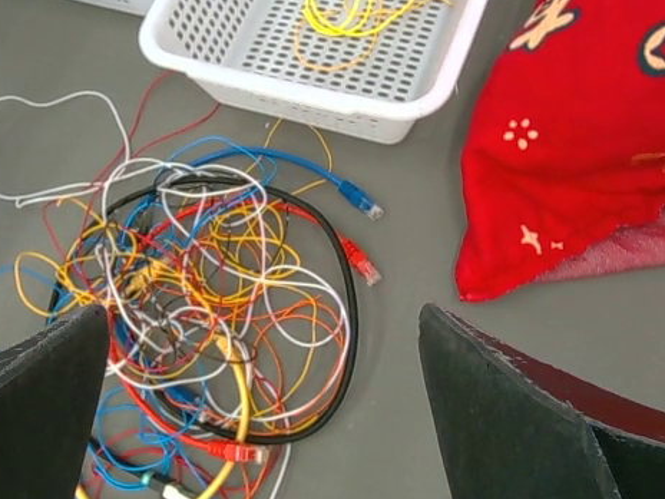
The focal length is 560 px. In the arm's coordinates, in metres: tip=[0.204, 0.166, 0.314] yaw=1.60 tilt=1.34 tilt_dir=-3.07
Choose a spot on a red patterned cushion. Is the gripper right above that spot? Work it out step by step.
Red patterned cushion: pixel (599, 159)
Spot straight below the gripper: (337, 448)
Error right in the image ≈ 0.208 m
Error up in the image ≈ 0.190 m
Image right, in the arm's axes = (cos(yaw), sin(yaw)) = (cos(1.60), sin(1.60)) = (-0.029, 1.000)
Image up, in the arm's axes = (-sin(yaw), cos(yaw)) = (-1.000, -0.029)
Move = error right × image right + error up × image up = 0.208 × (-0.029, 1.000) + 0.190 × (-1.000, -0.029) = (-0.196, 0.202) m
New position = tip + move = (0.204, 0.166) + (-0.196, 0.202) = (0.008, 0.368) m
Length of the move = √((-0.196)² + 0.202²) = 0.281 m
Lined up (within 0.02 m)? 0.281 ≥ 0.02, so no
